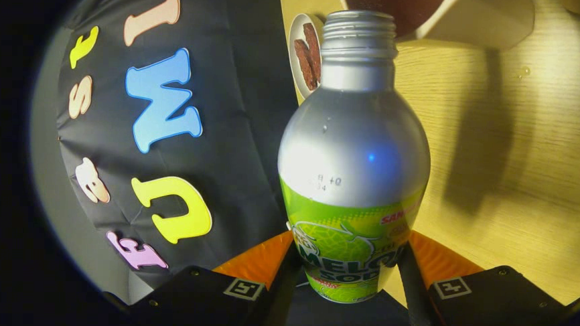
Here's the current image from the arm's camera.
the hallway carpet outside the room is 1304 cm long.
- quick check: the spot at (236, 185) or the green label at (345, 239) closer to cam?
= green label at (345, 239)
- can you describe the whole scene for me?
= a gripper with orange and black fingers is holding a silver bottle with a green melon soda label. on one side there's a black cloth with colorful cut-out letters on it, and on the other there's a light wood surface. a small white dish with reddish-brown pieces sits behind the bottle.
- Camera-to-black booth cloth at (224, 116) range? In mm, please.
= 686
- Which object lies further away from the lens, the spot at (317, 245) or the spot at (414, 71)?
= spot at (414, 71)
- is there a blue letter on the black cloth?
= yes, there is
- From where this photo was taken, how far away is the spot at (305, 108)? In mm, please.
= 84
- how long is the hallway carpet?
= the hallway carpet is 1304 cm long.
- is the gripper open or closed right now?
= closed around a bottle
